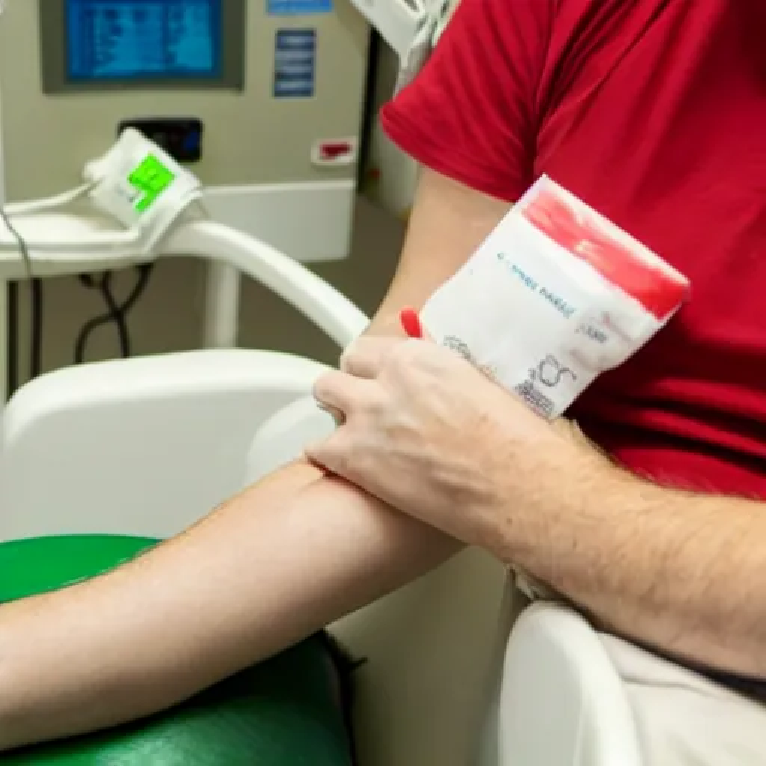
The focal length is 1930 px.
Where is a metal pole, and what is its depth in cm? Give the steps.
Position in the image: (222, 307)
Endpoints: (219, 347), (223, 264)
Size in the image = √((223 − 219)² + (347 − 264)²) = 83 px
True size ≈ 12.0 cm
Distance from the camera = focal length × true size / size in the image = 1930 × 12.0 / 83 = 279.0 cm
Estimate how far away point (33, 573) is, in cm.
215.3
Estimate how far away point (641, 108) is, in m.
2.051
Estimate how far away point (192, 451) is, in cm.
248.0
